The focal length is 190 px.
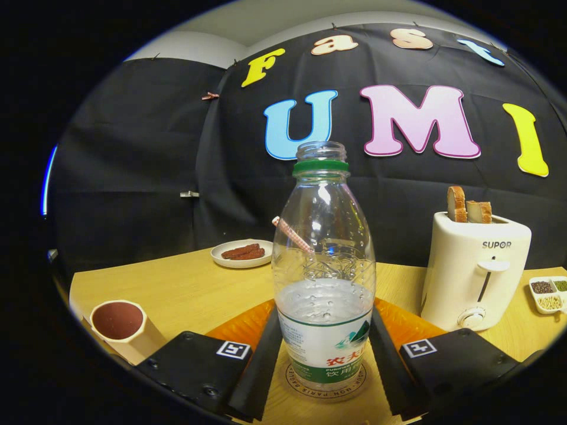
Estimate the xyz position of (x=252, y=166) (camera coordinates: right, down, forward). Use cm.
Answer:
(-13.9, -22.3, 80.7)

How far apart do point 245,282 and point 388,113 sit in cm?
63.8

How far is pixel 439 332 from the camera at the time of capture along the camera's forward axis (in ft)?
0.19

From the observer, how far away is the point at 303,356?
89 millimetres

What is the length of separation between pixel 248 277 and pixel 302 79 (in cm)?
84.6

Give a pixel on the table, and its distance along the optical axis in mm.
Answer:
(179,286), 347 mm

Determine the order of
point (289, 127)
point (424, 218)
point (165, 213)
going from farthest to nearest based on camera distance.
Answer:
point (165, 213), point (289, 127), point (424, 218)

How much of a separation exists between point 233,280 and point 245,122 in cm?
80.9

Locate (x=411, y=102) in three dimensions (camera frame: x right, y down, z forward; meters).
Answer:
(0.350, -0.389, 0.388)

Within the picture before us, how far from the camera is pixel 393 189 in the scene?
0.46 meters

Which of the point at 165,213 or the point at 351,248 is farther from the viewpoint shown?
the point at 165,213

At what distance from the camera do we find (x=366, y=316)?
89 millimetres

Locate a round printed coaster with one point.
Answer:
(322, 394)

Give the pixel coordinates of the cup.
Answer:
(120, 327)

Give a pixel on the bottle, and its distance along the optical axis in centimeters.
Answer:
[323, 277], 8.9 centimeters

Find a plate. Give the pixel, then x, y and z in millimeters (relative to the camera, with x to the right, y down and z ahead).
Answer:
[241, 253], at (-120, 128, 524)

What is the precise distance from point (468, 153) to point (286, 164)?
599 millimetres

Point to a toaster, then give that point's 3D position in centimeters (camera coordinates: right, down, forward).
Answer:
(475, 268), at (17.9, 6.2, 10.8)

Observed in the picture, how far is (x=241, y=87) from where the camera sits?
2.941ft

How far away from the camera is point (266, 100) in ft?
2.48

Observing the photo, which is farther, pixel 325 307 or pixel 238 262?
pixel 238 262

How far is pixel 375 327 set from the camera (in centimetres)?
8.7

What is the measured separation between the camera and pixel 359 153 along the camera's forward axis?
51.3 centimetres
